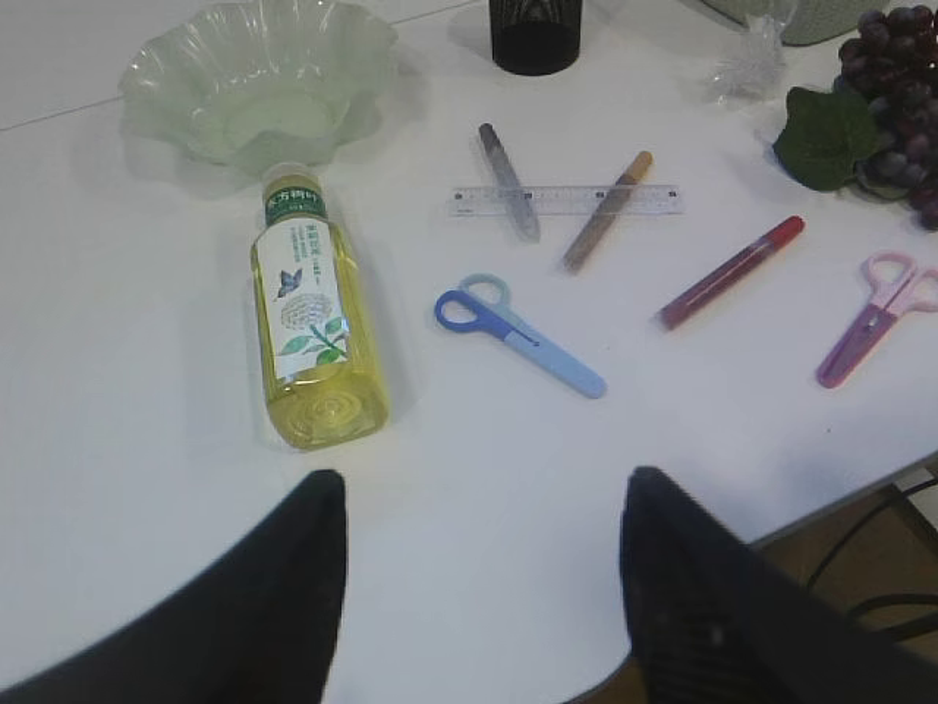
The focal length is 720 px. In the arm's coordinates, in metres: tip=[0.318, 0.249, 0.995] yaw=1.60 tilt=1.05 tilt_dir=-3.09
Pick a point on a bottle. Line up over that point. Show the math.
Bottle: pixel (311, 321)
Where the gripper would land: below the picture
Offset right in the picture: about -0.097 m
Offset up in the picture: about 0.194 m
Picture right, in the arm's axes = (cos(yaw), sin(yaw)) = (cos(1.60), sin(1.60)) = (-0.029, 1.000)
Picture up, in the arm's axes = (-sin(yaw), cos(yaw)) = (-1.000, -0.029)
Move = offset right * picture right + offset up * picture up = -0.097 * (-0.029, 1.000) + 0.194 * (-1.000, -0.029) = (-0.191, -0.103) m
Goal = tip + move = (0.318, 0.249) + (-0.191, -0.103) = (0.127, 0.146) m
Length of the move = sqrt((-0.191)^2 + (-0.103)^2) = 0.217 m
Lined up before the move (within 0.02 m)? 0.217 >= 0.02, so no
